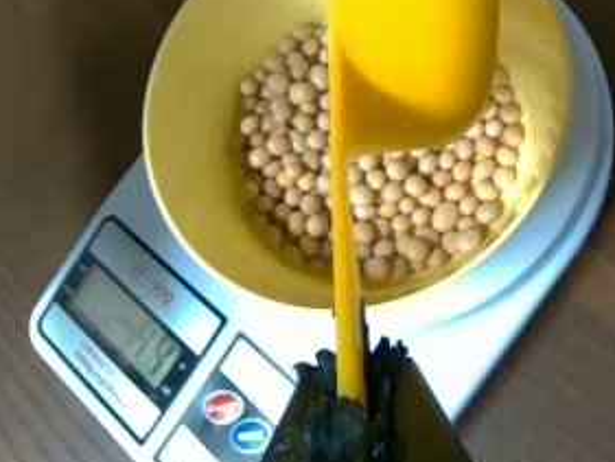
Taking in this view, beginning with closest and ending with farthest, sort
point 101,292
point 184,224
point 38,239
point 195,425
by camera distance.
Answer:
point 184,224 → point 195,425 → point 101,292 → point 38,239

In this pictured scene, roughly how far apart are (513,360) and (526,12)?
11.6 cm

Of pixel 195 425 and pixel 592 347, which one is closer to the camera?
pixel 592 347

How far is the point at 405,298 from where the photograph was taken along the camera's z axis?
172mm

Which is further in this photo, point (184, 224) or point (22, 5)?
point (22, 5)

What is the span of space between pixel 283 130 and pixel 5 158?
166 mm

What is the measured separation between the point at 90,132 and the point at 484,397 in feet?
0.657

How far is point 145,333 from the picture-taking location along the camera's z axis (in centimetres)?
26.6

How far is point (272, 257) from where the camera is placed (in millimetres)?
216

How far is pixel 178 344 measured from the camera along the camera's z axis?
25.9 cm

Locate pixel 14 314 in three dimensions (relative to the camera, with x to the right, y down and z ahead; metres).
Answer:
(-0.123, 0.034, 0.309)

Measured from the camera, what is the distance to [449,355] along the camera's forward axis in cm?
22.4

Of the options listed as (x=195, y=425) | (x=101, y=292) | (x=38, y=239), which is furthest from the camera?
(x=38, y=239)

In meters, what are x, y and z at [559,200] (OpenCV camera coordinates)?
(0.075, -0.009, 0.209)

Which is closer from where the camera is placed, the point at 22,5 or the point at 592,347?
the point at 592,347

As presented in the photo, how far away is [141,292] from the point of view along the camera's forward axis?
0.878 feet

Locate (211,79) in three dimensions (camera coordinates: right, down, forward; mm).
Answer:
(-30, -48, 223)

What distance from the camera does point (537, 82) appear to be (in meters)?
0.190

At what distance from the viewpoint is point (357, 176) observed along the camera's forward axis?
0.220 m

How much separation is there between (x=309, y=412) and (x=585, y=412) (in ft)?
0.561

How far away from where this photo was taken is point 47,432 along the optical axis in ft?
0.959

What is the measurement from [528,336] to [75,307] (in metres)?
0.167

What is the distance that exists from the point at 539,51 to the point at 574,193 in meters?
0.048
